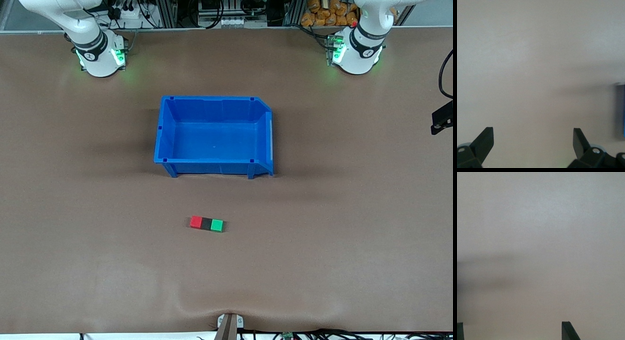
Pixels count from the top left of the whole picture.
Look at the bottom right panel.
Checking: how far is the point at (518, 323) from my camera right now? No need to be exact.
~0.66 meters
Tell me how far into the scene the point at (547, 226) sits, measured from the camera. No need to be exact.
~0.62 meters
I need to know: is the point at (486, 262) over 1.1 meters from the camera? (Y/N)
N
